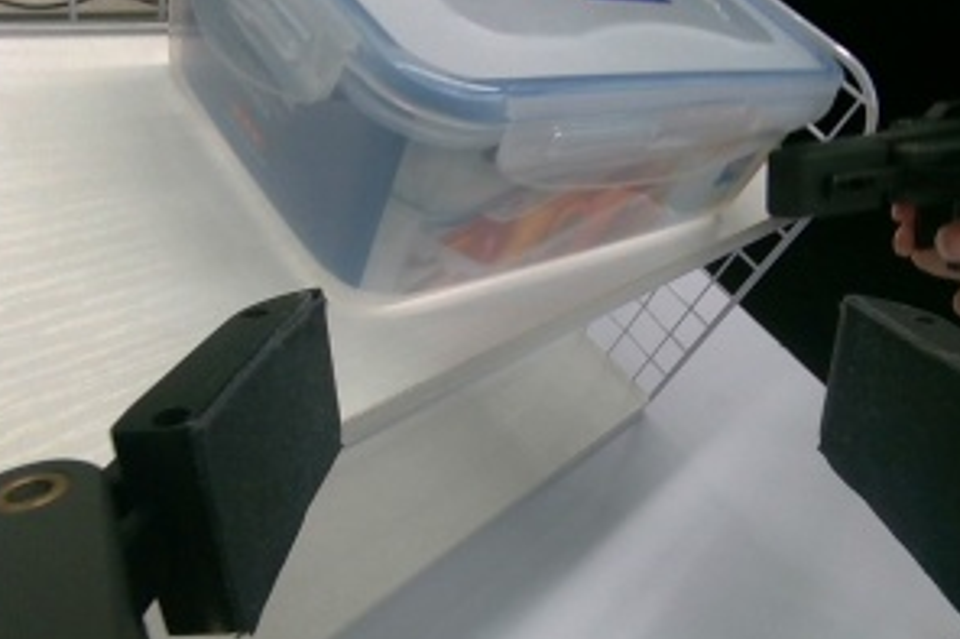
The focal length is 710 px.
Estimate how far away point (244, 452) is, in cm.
7.8
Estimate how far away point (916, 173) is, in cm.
24.5
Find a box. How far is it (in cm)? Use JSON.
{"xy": [484, 118], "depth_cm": 14.7}
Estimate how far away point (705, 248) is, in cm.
27.3
